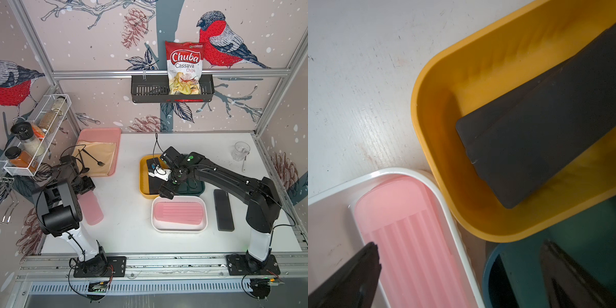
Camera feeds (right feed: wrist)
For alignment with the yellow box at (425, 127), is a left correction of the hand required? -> Yes
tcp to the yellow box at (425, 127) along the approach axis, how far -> 0.088 m
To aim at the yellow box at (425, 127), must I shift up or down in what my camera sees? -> Up
